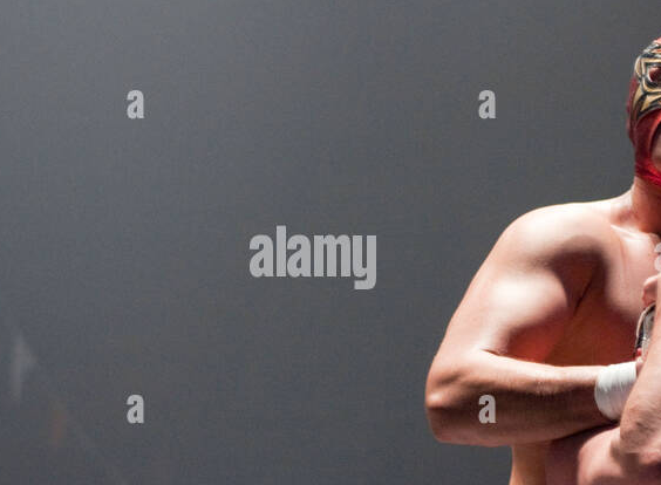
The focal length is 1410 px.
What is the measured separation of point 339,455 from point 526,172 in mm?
1252

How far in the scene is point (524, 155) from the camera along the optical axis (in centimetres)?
526

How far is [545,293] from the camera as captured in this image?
280 centimetres

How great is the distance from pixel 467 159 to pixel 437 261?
393 mm

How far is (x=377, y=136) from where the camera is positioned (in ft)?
17.2

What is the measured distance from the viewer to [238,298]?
5.21 m

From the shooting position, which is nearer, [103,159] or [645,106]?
[645,106]

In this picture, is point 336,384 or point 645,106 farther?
point 336,384

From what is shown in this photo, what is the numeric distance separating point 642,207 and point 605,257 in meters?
0.17

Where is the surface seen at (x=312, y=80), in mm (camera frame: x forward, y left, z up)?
(5286, 68, 602)

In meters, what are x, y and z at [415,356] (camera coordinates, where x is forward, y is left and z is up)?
(5.21, -0.31, -0.42)

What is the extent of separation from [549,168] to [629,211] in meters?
2.26

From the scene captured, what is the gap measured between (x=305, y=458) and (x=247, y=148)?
1.16 metres

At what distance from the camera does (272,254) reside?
506 cm

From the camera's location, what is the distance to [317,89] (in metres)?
5.28

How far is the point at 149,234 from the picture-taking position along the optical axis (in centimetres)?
522

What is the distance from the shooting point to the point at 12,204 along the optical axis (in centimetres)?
536

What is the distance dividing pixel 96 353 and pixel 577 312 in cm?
280

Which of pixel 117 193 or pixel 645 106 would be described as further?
pixel 117 193

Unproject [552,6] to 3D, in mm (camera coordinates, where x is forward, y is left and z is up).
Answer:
(5276, -820, 870)

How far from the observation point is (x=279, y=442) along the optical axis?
5179 mm
